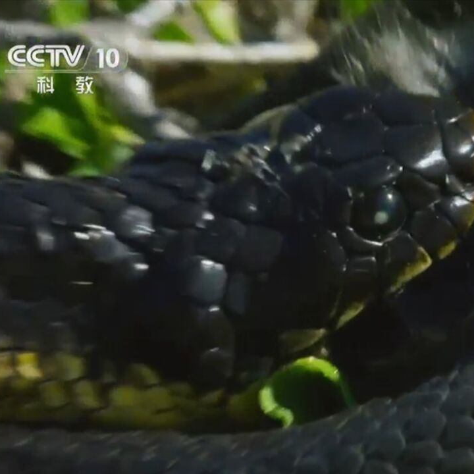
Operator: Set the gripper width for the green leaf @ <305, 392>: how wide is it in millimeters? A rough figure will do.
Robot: 8 millimetres.
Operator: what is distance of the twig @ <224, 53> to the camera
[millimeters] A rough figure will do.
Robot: 135 millimetres.
